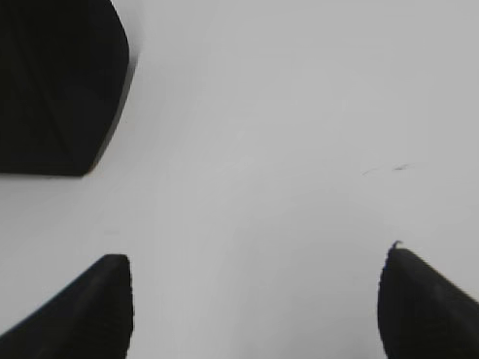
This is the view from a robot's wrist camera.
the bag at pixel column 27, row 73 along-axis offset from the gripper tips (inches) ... 8.7
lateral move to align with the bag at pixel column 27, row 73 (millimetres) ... left 146
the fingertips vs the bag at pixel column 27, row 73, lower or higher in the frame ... lower
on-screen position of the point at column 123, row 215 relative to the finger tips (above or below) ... above
